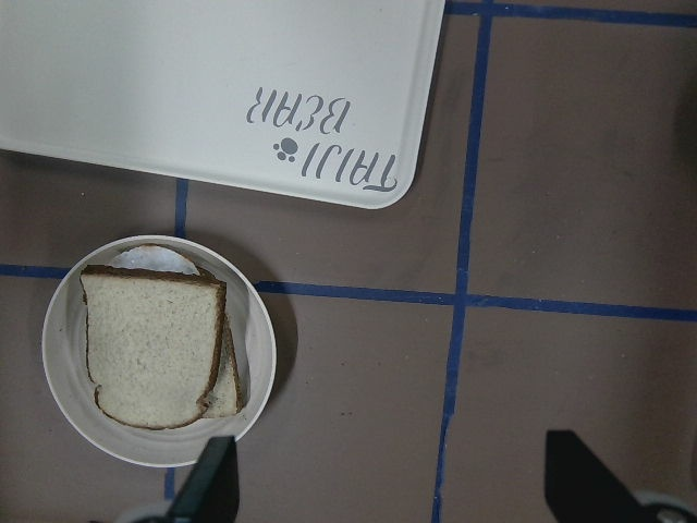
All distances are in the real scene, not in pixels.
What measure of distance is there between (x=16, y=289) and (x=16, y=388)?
0.302ft

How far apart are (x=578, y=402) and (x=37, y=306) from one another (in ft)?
1.594

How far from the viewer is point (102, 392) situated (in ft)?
1.394

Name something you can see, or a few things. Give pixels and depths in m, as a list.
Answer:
- plate [64, 381]: 0.437 m

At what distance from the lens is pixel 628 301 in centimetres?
42.9

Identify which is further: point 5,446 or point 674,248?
point 5,446

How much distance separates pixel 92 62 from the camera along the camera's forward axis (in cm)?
42.5

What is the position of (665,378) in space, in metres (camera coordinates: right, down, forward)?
(0.271, 0.101, 0.434)

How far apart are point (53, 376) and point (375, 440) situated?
283 mm

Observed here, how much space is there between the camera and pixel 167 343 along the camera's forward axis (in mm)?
412

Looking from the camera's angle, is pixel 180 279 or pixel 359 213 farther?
pixel 359 213

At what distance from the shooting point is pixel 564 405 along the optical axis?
44.0 cm

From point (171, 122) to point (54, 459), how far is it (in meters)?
0.327

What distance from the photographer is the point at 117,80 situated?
42.5 cm

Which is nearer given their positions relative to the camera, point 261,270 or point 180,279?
point 180,279

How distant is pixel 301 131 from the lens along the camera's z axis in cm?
42.4

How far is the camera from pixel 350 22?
0.413 meters

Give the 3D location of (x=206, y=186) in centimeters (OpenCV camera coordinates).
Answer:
(-12.4, -6.4, 43.4)
